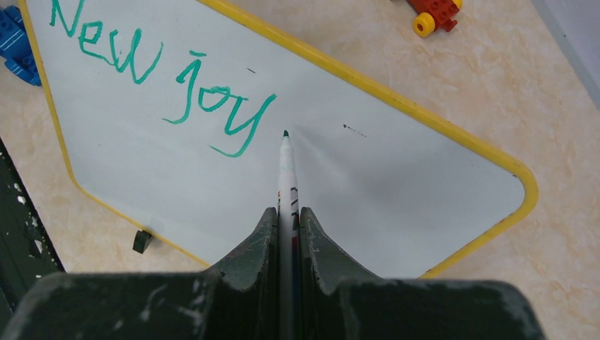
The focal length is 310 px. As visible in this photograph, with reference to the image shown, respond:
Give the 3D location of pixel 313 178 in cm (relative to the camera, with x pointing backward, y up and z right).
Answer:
(-21.1, -0.4, 0.9)

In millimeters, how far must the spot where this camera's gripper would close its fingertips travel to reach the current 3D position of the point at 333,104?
67

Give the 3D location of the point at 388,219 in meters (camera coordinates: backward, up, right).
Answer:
(-0.210, -0.033, 0.060)

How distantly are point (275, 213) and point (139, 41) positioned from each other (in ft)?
0.50

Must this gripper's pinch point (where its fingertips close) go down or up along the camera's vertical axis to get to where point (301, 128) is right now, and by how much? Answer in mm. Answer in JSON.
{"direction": "up", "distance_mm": 47}

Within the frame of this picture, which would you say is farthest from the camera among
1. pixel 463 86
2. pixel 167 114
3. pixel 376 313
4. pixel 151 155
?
pixel 463 86

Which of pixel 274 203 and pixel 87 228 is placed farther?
pixel 87 228

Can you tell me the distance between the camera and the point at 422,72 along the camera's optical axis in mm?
405

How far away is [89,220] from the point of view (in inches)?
14.76

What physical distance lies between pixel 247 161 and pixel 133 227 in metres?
0.24

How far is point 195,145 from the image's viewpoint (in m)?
0.23

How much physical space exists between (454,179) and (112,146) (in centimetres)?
27.8

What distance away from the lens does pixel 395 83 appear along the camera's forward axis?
40.2 cm

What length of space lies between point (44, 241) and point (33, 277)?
4.4 centimetres

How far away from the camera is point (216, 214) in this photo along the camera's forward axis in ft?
0.92

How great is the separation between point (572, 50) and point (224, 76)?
1.594ft

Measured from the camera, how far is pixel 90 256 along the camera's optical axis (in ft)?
1.22

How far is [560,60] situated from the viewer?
16.23 inches

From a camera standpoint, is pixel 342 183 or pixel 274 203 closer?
pixel 342 183

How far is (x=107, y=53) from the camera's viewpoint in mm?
211

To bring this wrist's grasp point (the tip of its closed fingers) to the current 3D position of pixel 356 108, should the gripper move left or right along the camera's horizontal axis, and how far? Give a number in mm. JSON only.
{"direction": "right", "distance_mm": 35}

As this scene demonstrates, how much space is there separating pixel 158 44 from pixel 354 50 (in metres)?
0.28

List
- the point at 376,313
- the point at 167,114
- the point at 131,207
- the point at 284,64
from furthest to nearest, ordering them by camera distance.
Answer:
1. the point at 131,207
2. the point at 167,114
3. the point at 284,64
4. the point at 376,313

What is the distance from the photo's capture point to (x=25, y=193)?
0.38 m

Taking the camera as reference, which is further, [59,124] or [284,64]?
[59,124]

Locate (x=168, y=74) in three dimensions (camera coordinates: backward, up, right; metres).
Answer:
(-0.202, 0.065, -0.088)

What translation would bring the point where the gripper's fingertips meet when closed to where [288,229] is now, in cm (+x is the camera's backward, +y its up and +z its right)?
(3.8, 0.0, 0.0)
